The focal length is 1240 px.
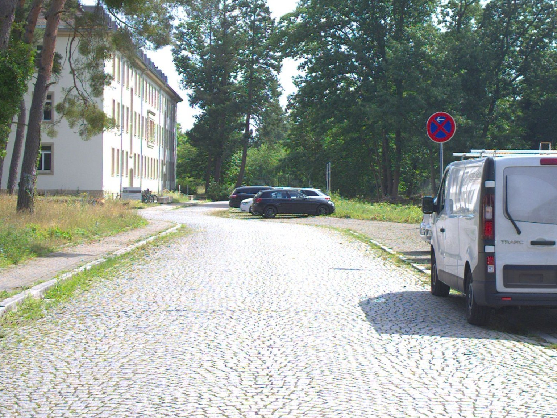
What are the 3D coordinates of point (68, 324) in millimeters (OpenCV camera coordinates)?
(-2190, 1199, 13007)

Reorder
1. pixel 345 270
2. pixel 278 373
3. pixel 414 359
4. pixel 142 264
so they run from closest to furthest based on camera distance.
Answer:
pixel 278 373
pixel 414 359
pixel 345 270
pixel 142 264

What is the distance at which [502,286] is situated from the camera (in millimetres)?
13416

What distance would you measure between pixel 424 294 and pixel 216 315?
13.7ft

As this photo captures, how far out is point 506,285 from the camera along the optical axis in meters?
13.3

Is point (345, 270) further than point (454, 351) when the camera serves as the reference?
Yes

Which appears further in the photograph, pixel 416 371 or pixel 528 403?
pixel 416 371

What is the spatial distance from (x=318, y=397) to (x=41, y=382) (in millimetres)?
2157

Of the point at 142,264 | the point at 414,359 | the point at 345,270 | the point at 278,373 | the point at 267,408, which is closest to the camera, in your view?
the point at 267,408

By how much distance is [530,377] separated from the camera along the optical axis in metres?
9.81

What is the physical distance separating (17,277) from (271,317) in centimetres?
627

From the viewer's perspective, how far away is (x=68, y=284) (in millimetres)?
17757

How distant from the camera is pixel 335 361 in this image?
1034 centimetres

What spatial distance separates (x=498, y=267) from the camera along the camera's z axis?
43.5 feet

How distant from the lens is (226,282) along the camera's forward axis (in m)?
18.2

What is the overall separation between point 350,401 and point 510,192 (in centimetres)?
559

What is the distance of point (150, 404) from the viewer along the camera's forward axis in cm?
835

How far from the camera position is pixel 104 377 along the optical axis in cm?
950

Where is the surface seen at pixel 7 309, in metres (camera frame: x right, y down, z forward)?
(-3.12, 1.15, 14.37)

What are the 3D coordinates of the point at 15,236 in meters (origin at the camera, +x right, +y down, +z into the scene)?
(-4.68, 0.48, 22.14)

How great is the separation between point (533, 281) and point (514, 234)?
0.55 metres

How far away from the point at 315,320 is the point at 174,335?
2.00 metres

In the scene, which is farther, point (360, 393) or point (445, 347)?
point (445, 347)
